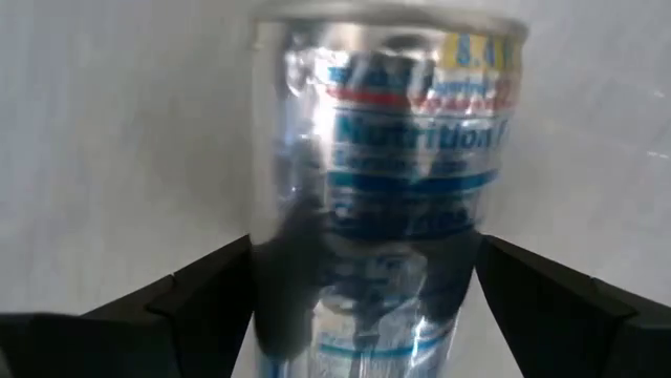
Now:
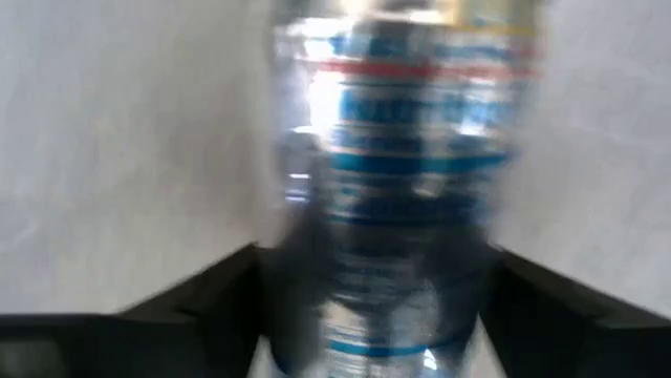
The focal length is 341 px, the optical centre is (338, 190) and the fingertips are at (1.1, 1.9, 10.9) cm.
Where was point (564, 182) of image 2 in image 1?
[537, 185]
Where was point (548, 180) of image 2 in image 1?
[523, 183]
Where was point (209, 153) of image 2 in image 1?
[202, 160]
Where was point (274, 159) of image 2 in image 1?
[274, 171]
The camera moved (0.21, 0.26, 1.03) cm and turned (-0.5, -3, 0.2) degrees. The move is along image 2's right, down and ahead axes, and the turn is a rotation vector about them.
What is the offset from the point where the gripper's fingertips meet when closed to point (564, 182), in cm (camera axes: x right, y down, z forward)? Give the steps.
Same point in image 1: (537, 185)
Lens distortion: too large to triangulate
Estimated depth ≈ 10.3 cm
Right of the camera = (x - centre x) · depth / focal length = (564 - 338) · 10.3 / 341 = 6.8 cm
Down from the camera = (y - centre y) · depth / focal length = (182 - 190) · 10.3 / 341 = -0.2 cm
Offset = (right, down, depth) - fingertips = (6.8, -0.2, 10.3) - (1.1, 1.9, 10.9) = (5.7, -2.1, -0.6) cm
Between the fingers? no
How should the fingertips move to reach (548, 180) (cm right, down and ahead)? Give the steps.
Same point in image 1: (523, 183)
Lens distortion: small
With the camera's turn undone = (523, 183) rotated by (0.5, 3, -0.2) degrees = (547, 179)
Parallax in x = 547 - 548 = -1 px, too small to triangulate
Estimated depth ≈ 10.2 cm
Right of the camera = (x - centre x) · depth / focal length = (548 - 338) · 10.2 / 341 = 6.3 cm
Down from the camera = (y - centre y) · depth / focal length = (180 - 190) · 10.2 / 341 = -0.3 cm
Offset = (right, down, depth) - fingertips = (6.3, -0.3, 10.2) - (1.1, 1.9, 10.9) = (5.2, -2.2, -0.7) cm
Between the fingers? no
